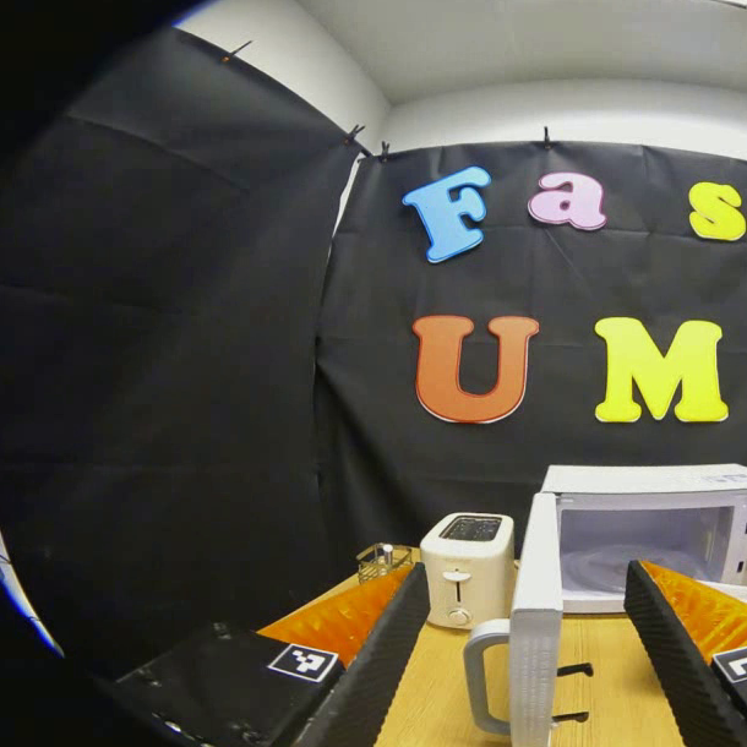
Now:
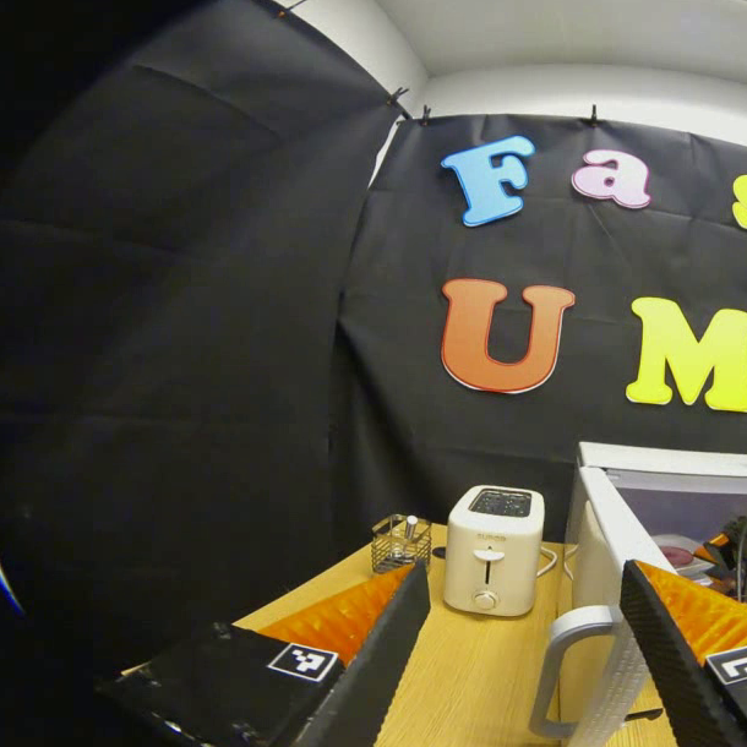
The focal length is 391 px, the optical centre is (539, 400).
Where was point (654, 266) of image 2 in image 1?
[615, 285]
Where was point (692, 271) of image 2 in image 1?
[653, 286]
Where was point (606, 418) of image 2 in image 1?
[578, 439]
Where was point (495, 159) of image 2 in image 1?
[453, 193]
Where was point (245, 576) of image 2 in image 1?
[250, 604]
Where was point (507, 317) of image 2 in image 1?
[475, 350]
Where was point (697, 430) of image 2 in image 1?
[668, 443]
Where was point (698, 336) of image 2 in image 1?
[663, 350]
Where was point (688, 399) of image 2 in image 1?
[658, 414]
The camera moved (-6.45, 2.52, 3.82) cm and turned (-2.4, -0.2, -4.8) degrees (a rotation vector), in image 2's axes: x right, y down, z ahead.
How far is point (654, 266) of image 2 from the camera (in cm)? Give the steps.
Match in image 1: (615, 285)
Lens distortion: too large to triangulate
Depth: about 89.5 cm
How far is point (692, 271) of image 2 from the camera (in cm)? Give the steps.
Match in image 1: (653, 286)
Lens distortion: too large to triangulate
Depth: about 89.1 cm
